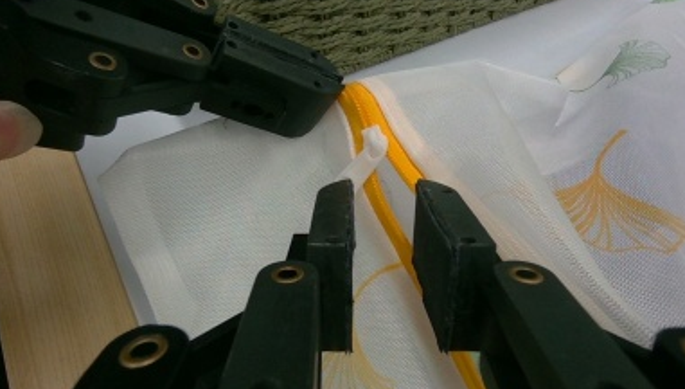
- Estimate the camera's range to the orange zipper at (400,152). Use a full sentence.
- Judging by eye, the orange zipper at (400,152) is 10.5 cm from the camera.
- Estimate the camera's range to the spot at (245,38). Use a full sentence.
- Judging by eye, the spot at (245,38) is 10.6 cm from the camera.
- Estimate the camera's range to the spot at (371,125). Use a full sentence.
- Judging by eye, the spot at (371,125) is 10.5 cm from the camera.
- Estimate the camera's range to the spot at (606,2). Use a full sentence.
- Judging by eye, the spot at (606,2) is 32.0 cm from the camera.
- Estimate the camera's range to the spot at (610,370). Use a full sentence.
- Judging by eye, the spot at (610,370) is 4.7 cm from the camera.
